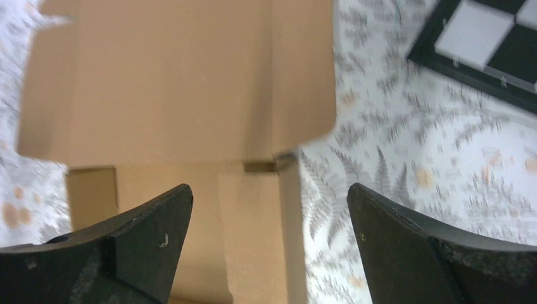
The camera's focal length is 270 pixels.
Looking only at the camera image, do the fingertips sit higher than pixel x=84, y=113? no
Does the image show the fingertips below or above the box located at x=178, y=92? below
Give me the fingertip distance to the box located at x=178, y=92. 163 mm
